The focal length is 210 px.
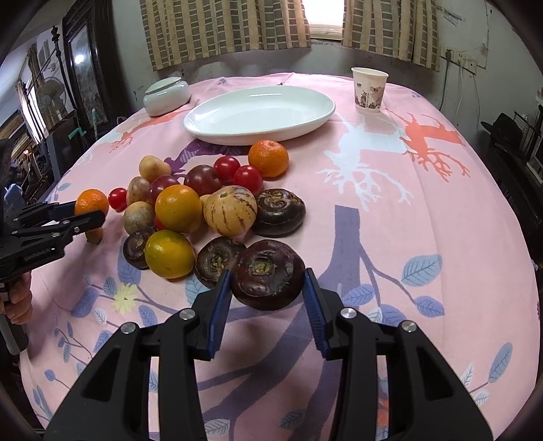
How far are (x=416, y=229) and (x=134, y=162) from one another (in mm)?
412

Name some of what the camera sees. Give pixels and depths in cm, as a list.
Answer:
- dark purple fruit (268,274): 10.7 cm
- paper cup (369,89): 28.8 cm

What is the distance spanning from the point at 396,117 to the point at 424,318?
0.352 m

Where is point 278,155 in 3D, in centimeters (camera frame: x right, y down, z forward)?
(1.1, -6.9, 21.0)

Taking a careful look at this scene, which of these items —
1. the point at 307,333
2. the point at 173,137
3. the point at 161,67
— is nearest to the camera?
the point at 307,333

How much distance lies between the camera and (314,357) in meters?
0.110

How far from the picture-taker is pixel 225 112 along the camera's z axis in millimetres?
362

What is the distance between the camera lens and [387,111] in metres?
0.324

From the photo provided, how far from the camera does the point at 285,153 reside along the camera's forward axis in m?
0.215

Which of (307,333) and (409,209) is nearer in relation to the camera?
(307,333)

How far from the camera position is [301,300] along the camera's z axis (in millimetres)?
139

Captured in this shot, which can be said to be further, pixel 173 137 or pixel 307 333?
pixel 173 137

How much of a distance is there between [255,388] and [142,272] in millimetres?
139

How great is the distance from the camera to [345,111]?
1.085 ft

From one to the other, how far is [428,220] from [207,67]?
126.0 cm

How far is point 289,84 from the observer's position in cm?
44.7

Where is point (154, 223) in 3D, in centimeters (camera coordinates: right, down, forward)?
(-11.6, 0.2, 19.0)

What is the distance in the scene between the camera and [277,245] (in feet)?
0.389
